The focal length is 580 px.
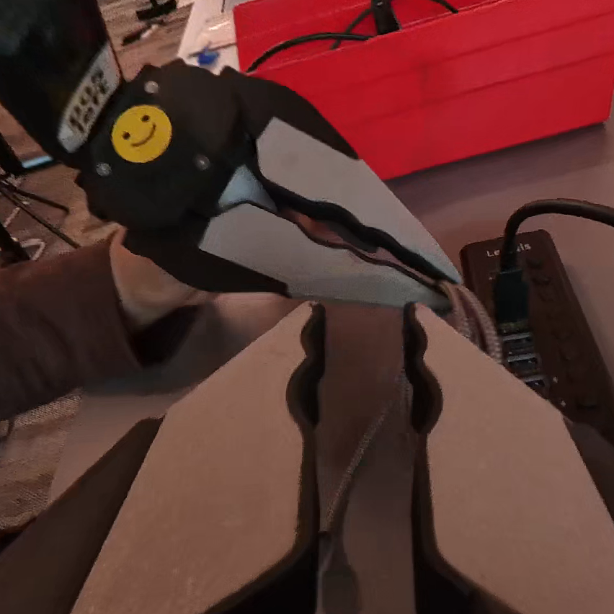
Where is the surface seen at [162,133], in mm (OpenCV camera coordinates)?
(-57, -68, 253)

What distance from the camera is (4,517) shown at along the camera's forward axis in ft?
4.512

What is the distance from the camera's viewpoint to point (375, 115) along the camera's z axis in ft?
1.361

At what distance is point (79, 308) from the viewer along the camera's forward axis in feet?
1.144

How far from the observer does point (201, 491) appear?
8.1 cm

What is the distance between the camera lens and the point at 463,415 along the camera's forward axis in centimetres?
9.3

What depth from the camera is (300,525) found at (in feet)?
0.243

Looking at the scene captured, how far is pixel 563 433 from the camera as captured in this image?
8.7 cm

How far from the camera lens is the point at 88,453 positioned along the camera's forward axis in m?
0.323

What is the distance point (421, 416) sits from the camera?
0.345 ft
